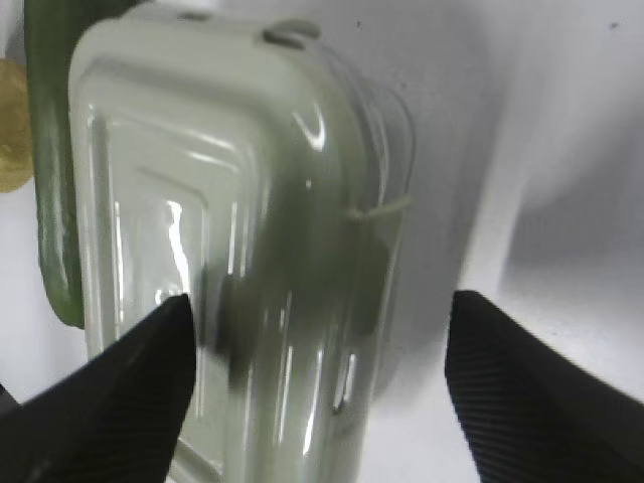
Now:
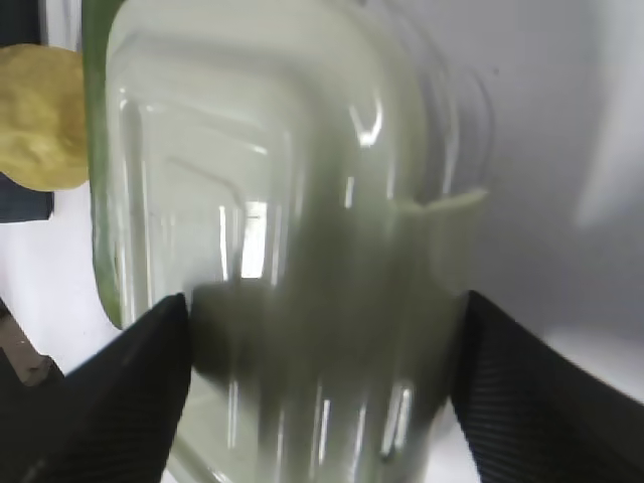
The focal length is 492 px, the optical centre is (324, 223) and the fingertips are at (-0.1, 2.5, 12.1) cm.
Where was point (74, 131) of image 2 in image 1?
[14, 137]
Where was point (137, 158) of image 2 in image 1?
[104, 166]
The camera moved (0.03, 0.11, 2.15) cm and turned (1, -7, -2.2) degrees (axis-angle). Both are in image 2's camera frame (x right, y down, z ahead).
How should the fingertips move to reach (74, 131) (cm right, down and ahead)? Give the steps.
Match in image 1: (14, 137)
Lens distortion: small
With the camera's turn undone = (14, 137) rotated by (-1, 7, 2.2) degrees = (96, 141)
Parallax in x = 96 - 74 = 22 px
Pixels from centre = 96 - 324 = -228 px
Depth = (focal length × move right - pixels from centre × move ahead) / parallax = (492 × 0.03 - (-228) × 2.15) / 22 = (14.76 - (-490.2)) / 22 = 504.96 / 22 = 23.0 cm
Right of the camera ≈ -11.5 cm
Down from the camera ≈ -4.2 cm
Offset = (right, down, depth) - fingertips = (-11.5, -4.2, 23.0) - (-0.1, 2.5, 12.1) = (-11.4, -6.7, 10.9) cm
Between the fingers? no
